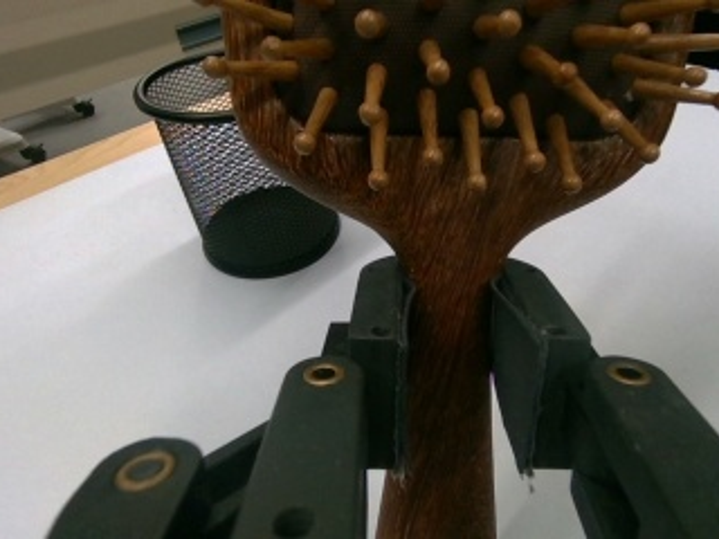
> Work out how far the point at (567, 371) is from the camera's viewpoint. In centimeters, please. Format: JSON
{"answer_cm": 7.1}
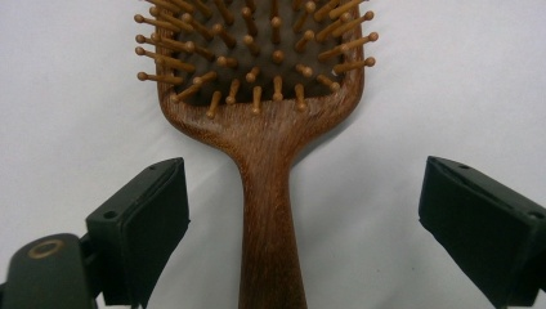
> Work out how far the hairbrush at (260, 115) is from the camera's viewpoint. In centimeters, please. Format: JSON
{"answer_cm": 9.4}
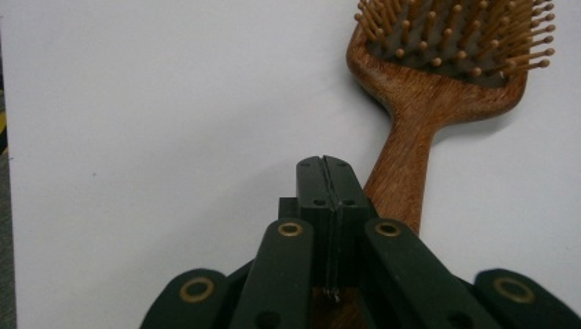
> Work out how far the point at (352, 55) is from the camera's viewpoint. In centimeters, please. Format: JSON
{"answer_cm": 14.1}
